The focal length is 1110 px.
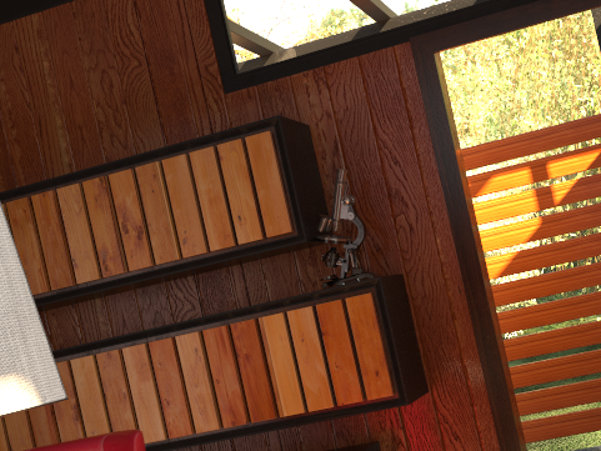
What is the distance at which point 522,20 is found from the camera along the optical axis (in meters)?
3.44

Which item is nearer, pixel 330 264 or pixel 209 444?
pixel 330 264

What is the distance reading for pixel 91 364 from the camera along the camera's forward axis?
3.54 m

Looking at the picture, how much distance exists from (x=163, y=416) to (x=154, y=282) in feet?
1.56

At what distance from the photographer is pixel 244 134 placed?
3.42 metres

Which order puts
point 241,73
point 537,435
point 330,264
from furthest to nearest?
point 537,435
point 241,73
point 330,264

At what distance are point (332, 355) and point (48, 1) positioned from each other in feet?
5.42

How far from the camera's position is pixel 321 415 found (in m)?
3.32

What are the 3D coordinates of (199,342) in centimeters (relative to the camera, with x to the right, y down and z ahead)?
(-31, 36, 342)

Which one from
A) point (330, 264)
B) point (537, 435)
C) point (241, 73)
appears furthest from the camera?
point (537, 435)

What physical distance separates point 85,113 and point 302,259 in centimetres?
94

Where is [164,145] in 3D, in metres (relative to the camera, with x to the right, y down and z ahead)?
(-0.46, -0.27, 3.81)

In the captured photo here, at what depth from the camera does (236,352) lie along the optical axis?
338 cm

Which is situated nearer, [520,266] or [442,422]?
[442,422]

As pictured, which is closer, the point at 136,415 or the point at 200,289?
the point at 136,415

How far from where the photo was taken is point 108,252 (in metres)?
3.52

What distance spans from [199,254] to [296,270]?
385 millimetres

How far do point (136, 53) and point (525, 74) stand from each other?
27.7 ft

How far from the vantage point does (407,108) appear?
11.7 ft

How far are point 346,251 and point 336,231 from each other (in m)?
0.07

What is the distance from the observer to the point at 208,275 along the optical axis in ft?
12.3

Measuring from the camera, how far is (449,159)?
3.50 m

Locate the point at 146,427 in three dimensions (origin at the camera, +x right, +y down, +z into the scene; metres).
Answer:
(-0.48, 0.64, 3.47)
